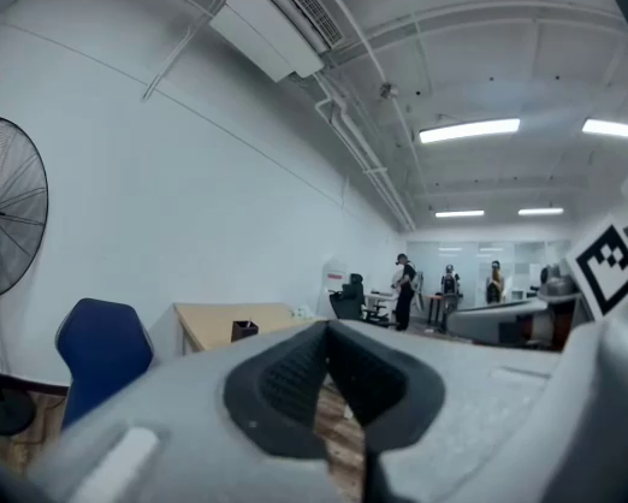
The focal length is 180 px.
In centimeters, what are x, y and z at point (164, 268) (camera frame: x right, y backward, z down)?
(-98.9, -101.4, 13.5)

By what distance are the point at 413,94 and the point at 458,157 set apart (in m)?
1.860

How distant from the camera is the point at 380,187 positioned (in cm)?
285.1

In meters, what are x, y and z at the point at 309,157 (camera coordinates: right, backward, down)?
(-0.055, -2.045, -1.159)

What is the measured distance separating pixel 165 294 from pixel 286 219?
125.9 centimetres

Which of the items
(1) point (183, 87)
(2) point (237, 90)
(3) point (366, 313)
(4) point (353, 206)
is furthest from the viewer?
(4) point (353, 206)

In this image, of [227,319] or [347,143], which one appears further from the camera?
[347,143]

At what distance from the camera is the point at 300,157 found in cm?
191.9

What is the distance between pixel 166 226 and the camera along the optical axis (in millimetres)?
1005

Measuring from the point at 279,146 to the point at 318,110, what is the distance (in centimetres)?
56.0

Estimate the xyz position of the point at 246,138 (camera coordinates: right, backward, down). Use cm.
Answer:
(-61.4, -138.0, -99.0)

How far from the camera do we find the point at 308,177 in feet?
6.747

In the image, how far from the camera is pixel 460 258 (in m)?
4.145

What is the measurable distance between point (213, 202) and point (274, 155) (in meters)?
0.806

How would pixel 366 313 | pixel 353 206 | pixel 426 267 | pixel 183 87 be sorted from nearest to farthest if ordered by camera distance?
1. pixel 183 87
2. pixel 366 313
3. pixel 353 206
4. pixel 426 267

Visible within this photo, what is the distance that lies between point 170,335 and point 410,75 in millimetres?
3584

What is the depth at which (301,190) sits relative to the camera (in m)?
1.982

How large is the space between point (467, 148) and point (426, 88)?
1.643 meters

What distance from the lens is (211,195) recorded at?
48.19 inches

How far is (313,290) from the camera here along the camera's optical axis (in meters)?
2.242

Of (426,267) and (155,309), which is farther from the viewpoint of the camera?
(426,267)

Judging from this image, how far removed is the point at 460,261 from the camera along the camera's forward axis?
413.9 centimetres

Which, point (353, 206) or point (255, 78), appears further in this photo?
point (353, 206)
